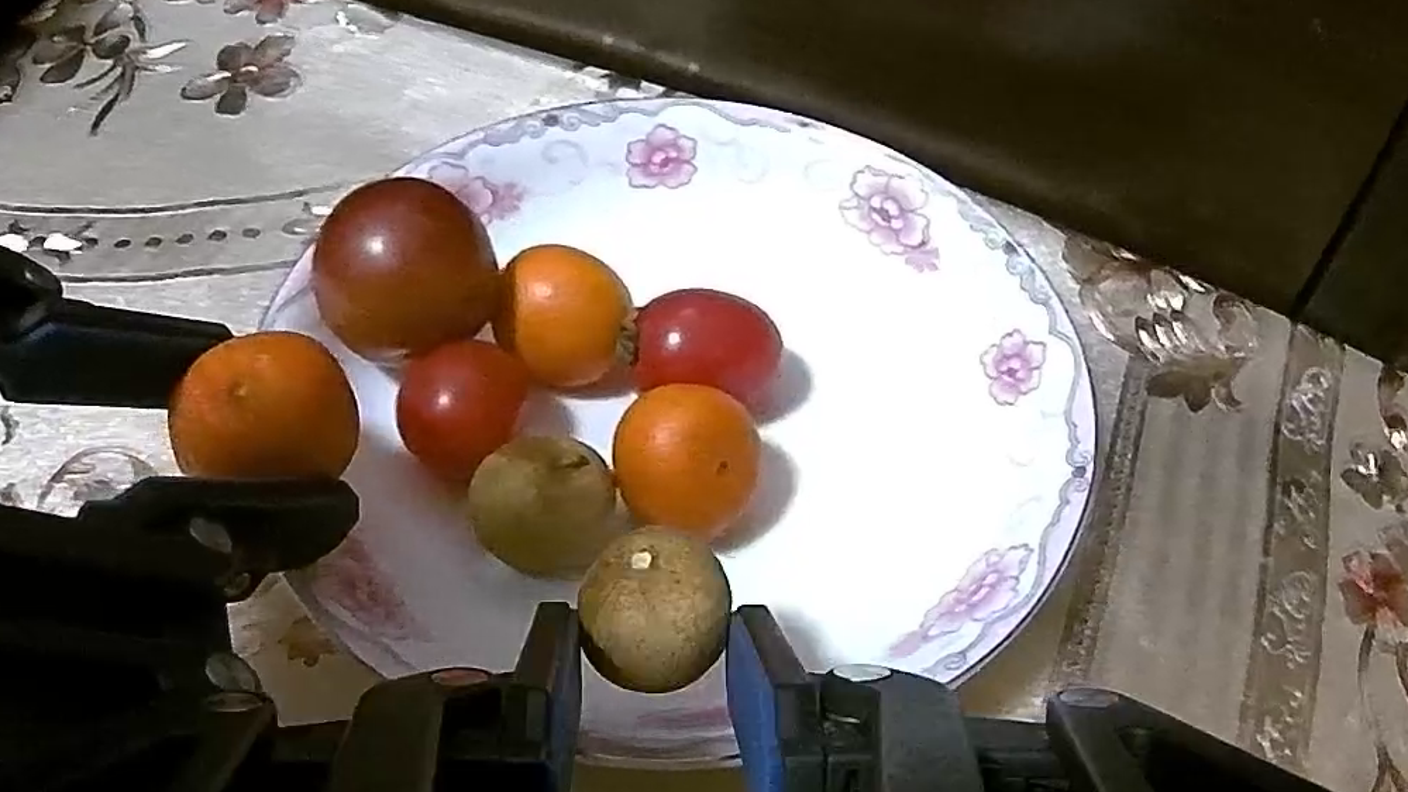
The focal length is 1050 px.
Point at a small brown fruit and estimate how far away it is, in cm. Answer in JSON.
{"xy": [654, 608], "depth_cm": 13.7}
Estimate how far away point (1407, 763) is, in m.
0.182
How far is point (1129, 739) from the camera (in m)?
0.080
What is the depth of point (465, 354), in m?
0.217
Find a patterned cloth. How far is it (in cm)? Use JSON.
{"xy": [1281, 513], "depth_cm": 23.0}
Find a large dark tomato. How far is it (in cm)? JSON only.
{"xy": [403, 267], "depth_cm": 21.2}
